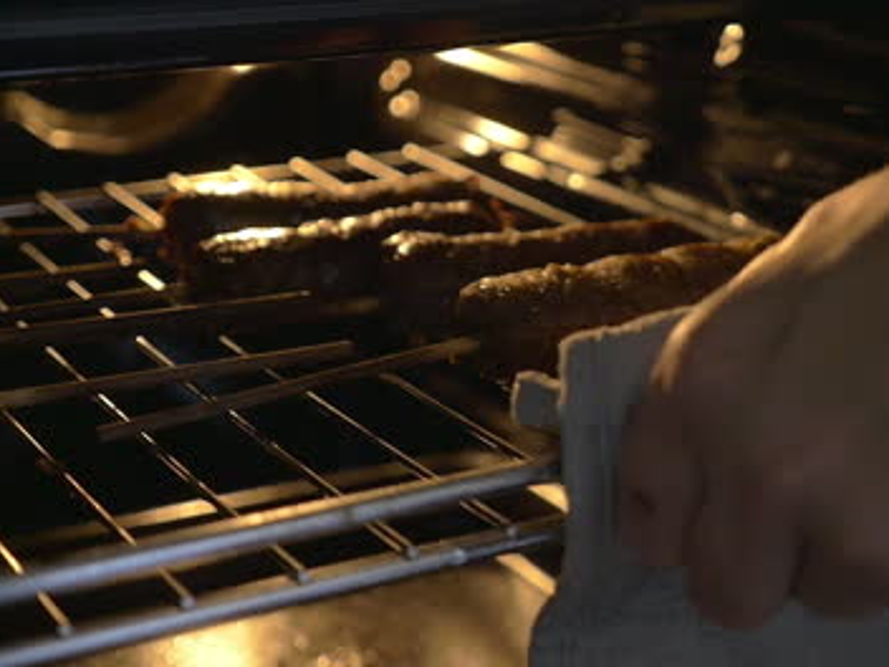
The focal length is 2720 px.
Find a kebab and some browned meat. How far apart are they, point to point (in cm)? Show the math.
Kebab: pixel (513, 322), depth ~ 78.8 cm
Browned meat: pixel (294, 205), depth ~ 89.6 cm
Gap across the image ~ 8.5 cm
Depth gap = 89.6 - 78.8 = 10.8 cm
Total distance = sqrt(gap across the image**2 + depth gap**2) = sqrt(8.5**2 + 10.8**2) = 13.7 cm
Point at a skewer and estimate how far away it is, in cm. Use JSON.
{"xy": [286, 390], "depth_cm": 73.6}
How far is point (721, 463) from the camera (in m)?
0.587
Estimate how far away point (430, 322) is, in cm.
81.5
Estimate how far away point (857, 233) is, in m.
0.605
